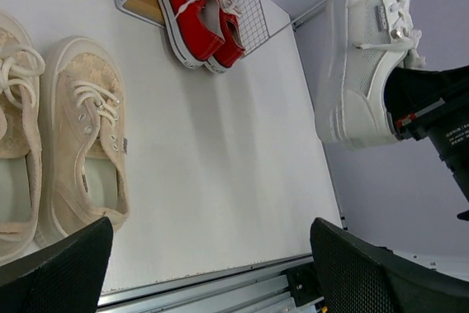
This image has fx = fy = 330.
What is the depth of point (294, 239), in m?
0.658
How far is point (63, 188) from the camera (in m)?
0.290
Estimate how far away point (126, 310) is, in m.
0.367
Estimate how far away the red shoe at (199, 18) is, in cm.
52.8
